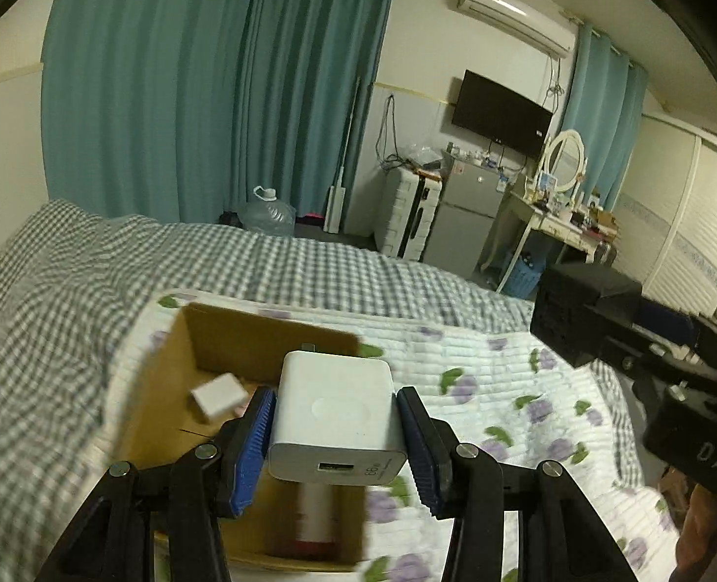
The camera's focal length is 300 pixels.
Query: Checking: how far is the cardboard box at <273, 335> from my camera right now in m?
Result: 0.29 m
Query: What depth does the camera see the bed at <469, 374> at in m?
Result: 0.42 m
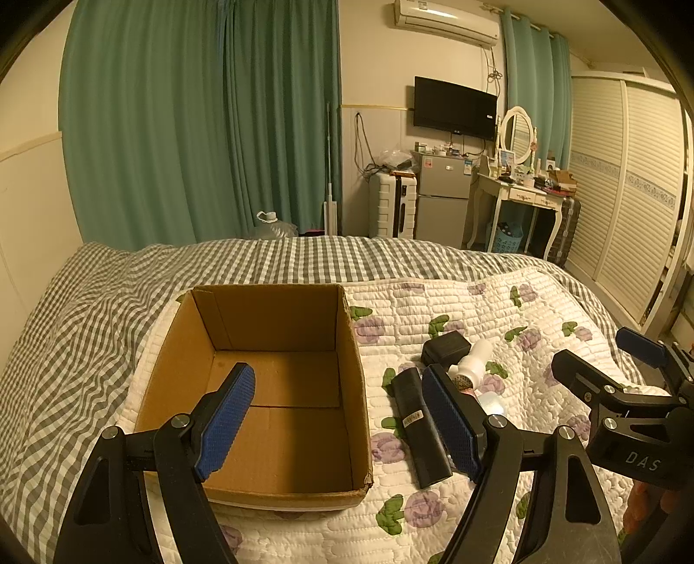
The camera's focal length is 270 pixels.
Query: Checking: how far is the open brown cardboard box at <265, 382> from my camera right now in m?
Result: 0.32 m
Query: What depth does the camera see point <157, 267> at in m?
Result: 0.51 m
